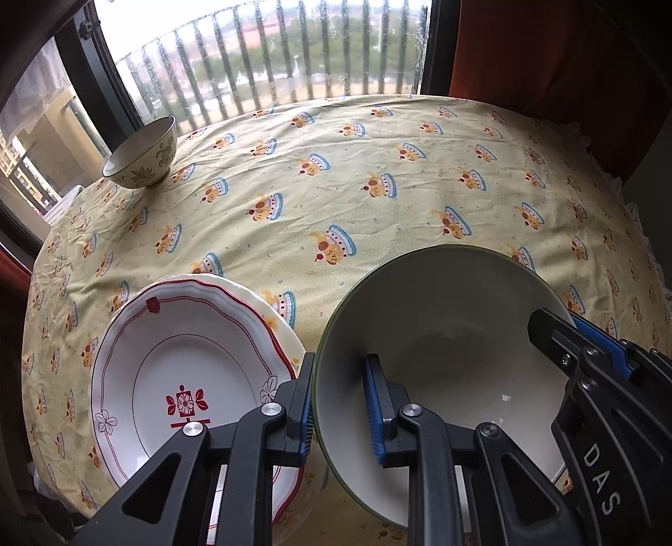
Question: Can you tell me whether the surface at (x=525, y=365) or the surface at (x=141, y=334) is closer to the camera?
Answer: surface at (x=525, y=365)

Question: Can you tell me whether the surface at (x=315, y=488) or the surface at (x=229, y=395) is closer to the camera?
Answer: surface at (x=315, y=488)

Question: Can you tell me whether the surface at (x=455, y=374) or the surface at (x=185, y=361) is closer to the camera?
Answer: surface at (x=455, y=374)

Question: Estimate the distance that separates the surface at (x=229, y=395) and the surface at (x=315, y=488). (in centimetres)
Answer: 7.8

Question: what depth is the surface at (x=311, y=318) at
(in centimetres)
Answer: 18.8

